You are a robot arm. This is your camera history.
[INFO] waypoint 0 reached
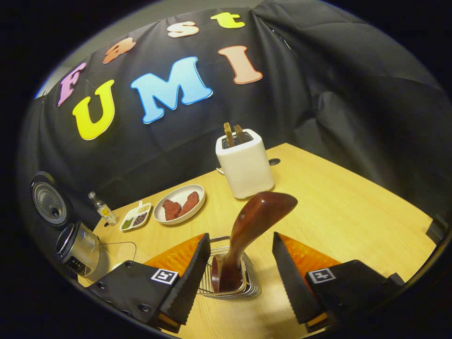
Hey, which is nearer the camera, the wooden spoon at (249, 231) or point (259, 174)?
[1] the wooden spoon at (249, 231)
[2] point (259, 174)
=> 1
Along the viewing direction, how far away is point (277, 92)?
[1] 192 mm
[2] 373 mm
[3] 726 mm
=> 3
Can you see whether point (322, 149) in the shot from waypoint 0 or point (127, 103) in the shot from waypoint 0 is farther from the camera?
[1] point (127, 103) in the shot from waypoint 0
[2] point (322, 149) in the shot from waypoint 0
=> 2
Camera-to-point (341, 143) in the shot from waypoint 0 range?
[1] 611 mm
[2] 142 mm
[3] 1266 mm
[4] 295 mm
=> 1
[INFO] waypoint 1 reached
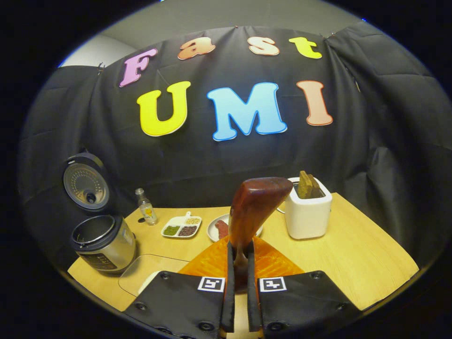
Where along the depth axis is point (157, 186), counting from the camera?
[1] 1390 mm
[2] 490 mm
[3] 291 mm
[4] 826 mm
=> 4
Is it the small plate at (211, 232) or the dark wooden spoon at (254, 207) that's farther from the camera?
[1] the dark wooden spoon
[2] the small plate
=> 2
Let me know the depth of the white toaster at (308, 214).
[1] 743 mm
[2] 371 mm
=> 2
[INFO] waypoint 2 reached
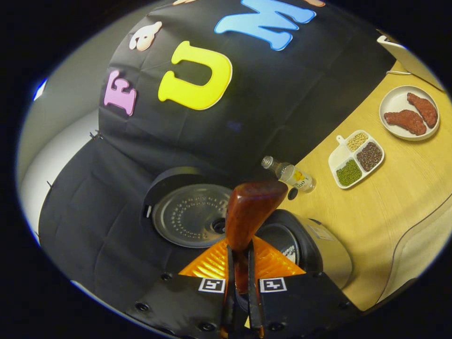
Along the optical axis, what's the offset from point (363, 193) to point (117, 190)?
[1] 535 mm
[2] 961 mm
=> 1
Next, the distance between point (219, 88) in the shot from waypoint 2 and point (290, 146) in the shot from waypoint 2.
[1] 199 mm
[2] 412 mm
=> 2
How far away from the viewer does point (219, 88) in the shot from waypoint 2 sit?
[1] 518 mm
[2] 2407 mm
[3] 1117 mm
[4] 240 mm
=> 1
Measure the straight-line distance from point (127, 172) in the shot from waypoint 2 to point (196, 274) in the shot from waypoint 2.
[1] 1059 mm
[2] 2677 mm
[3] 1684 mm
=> 1
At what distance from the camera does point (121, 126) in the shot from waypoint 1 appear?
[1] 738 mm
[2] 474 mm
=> 1
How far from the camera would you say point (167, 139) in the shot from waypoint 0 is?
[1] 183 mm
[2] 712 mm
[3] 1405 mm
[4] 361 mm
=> 2
